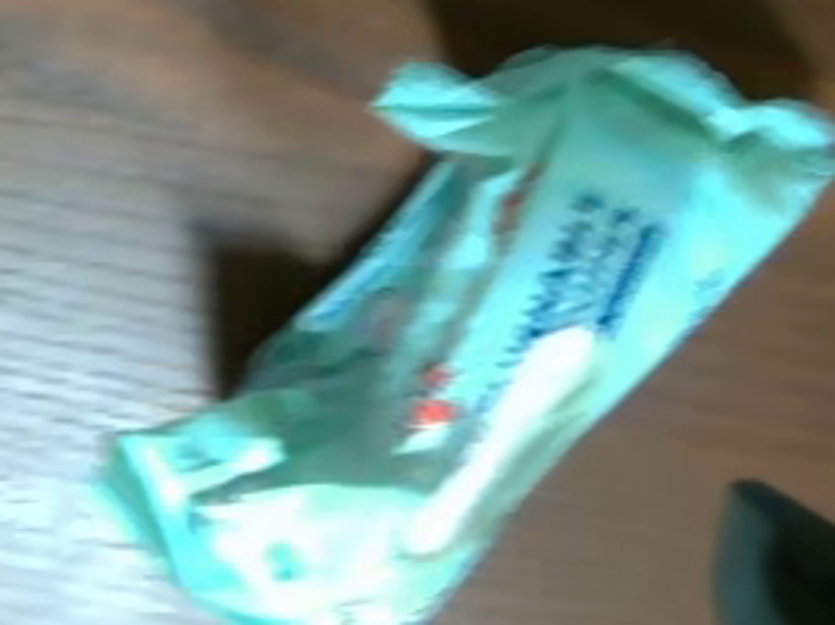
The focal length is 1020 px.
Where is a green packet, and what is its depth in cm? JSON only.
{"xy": [620, 182], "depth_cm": 13.7}
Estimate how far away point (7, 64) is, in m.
0.171
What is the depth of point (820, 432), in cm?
19.0
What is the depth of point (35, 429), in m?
0.189
